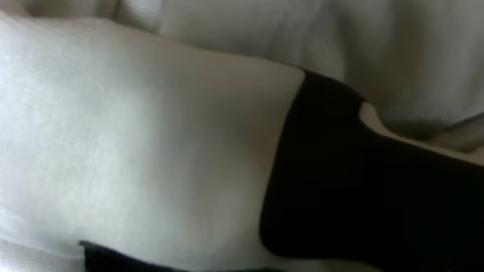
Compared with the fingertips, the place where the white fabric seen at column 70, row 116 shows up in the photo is higher.
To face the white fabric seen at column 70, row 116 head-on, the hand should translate 2.0 cm left and 5.0 cm up.
